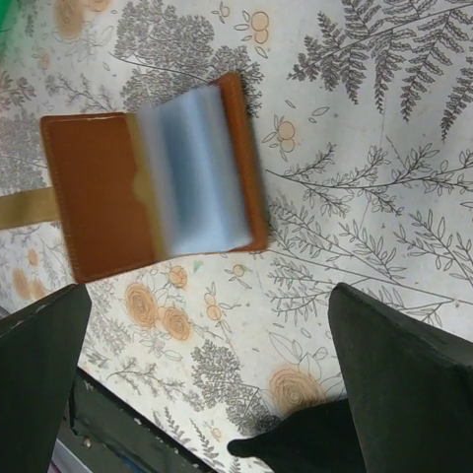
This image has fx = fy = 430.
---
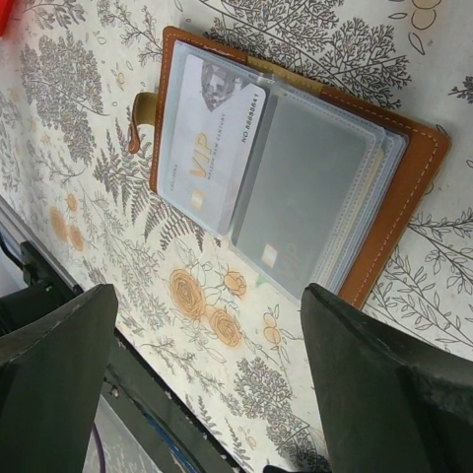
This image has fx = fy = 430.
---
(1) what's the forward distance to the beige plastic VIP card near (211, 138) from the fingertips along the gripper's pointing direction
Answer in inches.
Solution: 4.1 in
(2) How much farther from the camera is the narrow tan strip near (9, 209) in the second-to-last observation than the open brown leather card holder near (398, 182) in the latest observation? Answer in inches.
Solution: 2.8 in
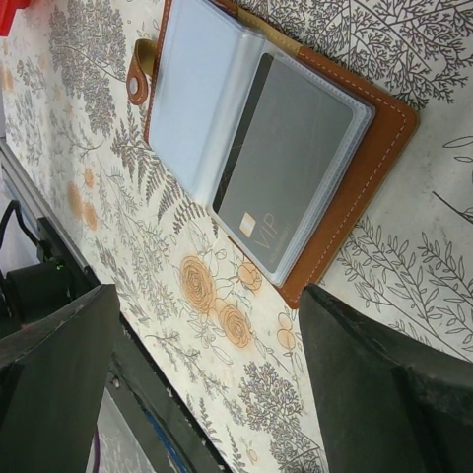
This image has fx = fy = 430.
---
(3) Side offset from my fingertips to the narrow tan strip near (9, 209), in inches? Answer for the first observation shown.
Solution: Left 4.4 in
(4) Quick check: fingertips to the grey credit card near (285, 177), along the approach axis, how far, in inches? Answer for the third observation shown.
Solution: 2.3 in
